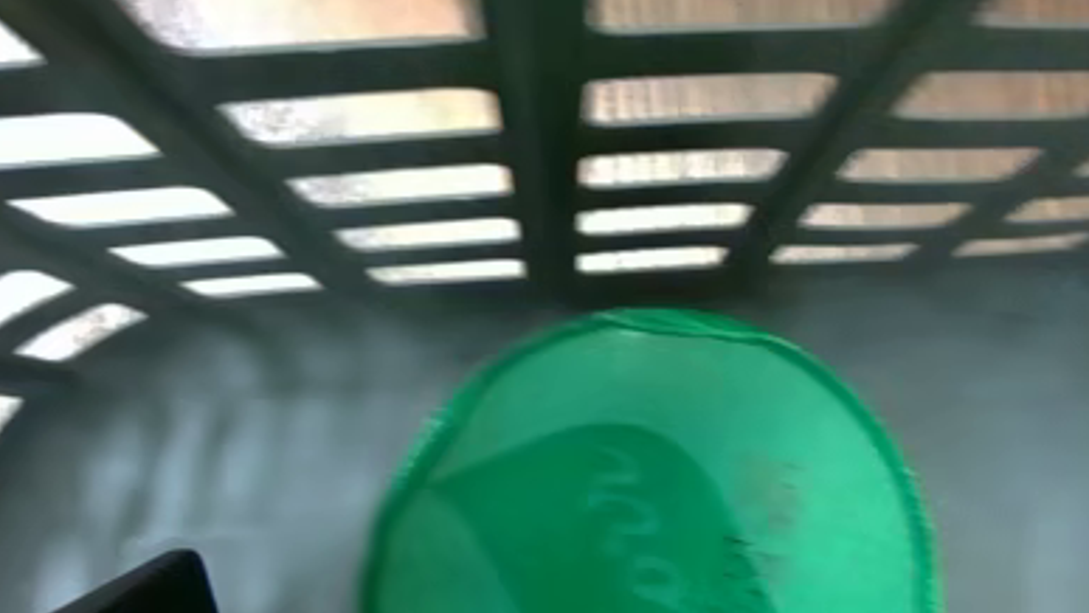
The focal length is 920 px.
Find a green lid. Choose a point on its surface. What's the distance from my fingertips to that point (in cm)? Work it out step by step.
Where the fingertips would meet: at (670, 600), depth ≈ 9.5 cm
Green lid: at (651, 589), depth ≈ 10.0 cm
Forward = object depth - fingertip depth = 10.0 - 9.5 = 0.5 cm
Right of the fingertips ≈ -0.2 cm
Down from the fingertips ≈ 0.1 cm
Total distance = sqrt(forward^2 + right^2 + down^2) = sqrt(0.5^2 + (-0.2)^2 + 0.1^2) = 0.5 cm
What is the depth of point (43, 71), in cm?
7.7
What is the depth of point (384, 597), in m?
0.10
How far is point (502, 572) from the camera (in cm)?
9.9
